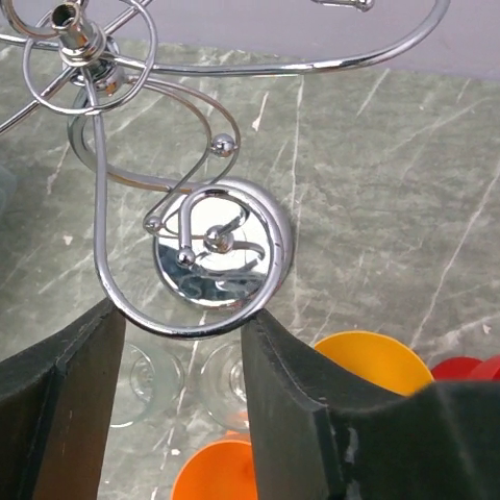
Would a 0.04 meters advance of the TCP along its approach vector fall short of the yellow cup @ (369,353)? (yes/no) yes
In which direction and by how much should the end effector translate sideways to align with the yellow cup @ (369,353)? 0.119 meters to the right
